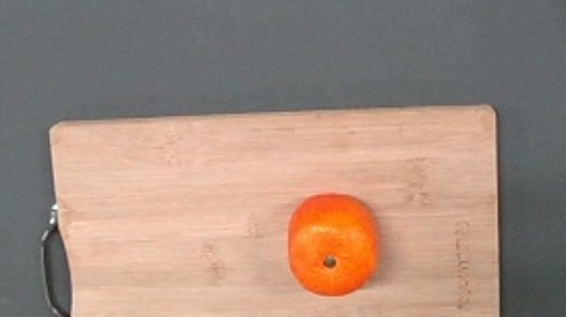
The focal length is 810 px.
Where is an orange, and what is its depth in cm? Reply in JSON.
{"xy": [332, 226], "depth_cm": 54.1}
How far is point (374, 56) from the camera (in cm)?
59.2
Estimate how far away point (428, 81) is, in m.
0.593
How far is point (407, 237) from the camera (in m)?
0.596
